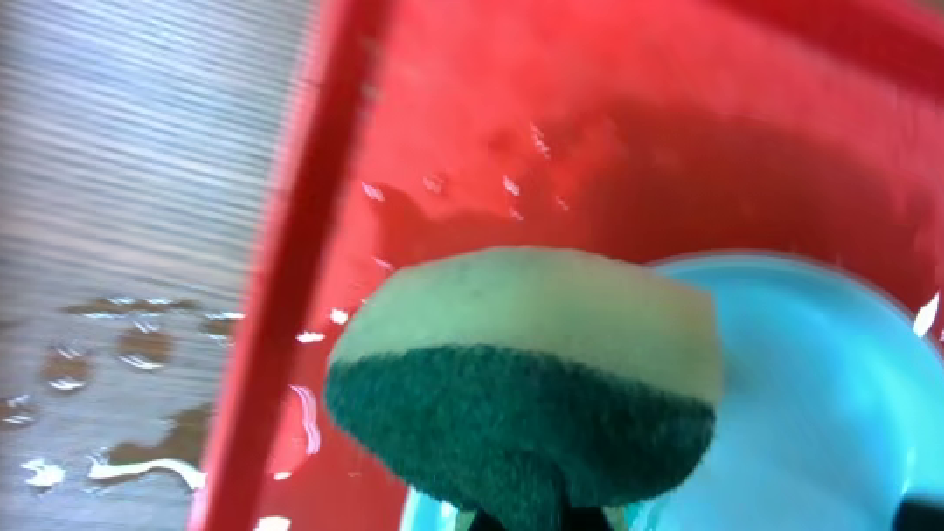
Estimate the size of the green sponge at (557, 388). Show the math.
Real size ≈ 5.3 cm
Endpoints: (385, 287), (693, 469)
Apparent size = √((693 - 385)² + (469 - 287)²) = 358 px
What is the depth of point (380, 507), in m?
0.176
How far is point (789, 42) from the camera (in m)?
0.163
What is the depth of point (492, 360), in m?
0.074
